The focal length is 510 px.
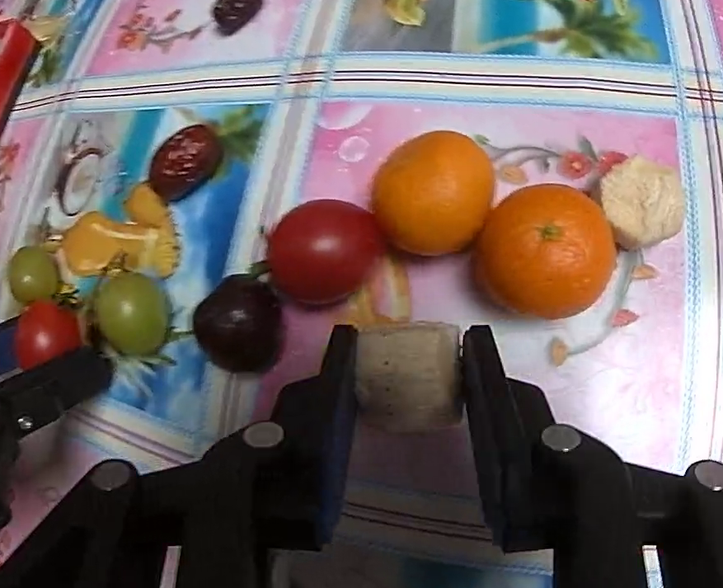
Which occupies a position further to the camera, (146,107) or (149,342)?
(146,107)

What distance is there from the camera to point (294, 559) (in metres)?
0.140

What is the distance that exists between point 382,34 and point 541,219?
10.5 cm

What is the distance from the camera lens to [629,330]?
12.8cm

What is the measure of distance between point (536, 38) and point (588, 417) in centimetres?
12.8

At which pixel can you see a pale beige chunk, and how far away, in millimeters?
(410, 386), 110 millimeters

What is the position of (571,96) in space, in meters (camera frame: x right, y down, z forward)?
(0.069, -0.063, 0.147)

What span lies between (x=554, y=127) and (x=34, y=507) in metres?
0.254

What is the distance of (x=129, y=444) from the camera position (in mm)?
165

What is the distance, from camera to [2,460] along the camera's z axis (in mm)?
111

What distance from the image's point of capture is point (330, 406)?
88mm

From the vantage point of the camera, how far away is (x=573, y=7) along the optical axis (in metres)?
0.153

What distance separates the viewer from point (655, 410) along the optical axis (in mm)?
121

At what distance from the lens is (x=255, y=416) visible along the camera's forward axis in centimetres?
15.4

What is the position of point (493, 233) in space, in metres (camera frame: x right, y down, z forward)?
(0.032, -0.014, 0.120)

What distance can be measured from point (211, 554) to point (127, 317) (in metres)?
0.115

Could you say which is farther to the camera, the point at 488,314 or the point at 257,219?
the point at 257,219

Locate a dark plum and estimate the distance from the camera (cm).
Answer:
[238, 324], 13.8 cm

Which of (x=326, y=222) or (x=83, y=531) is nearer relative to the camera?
(x=83, y=531)
